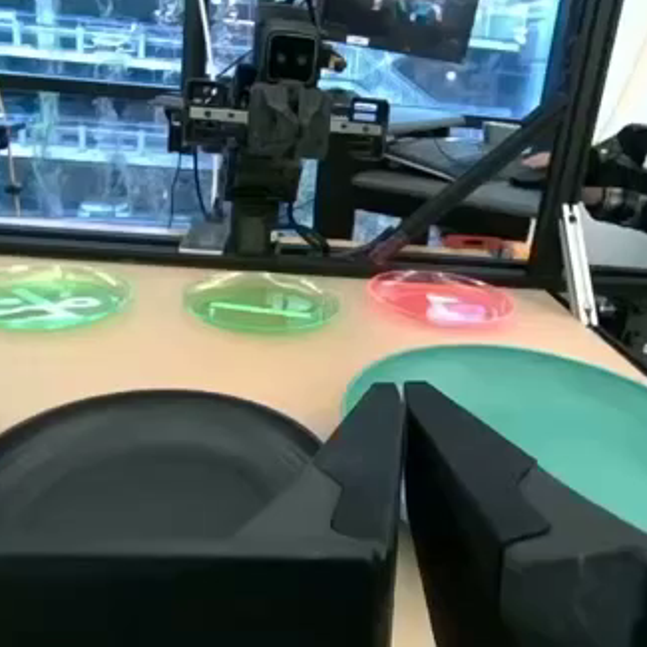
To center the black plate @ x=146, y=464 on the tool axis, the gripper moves 12.5 cm to the left and 17.2 cm down.
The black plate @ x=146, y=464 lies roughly 31.3 cm from the fingertips.
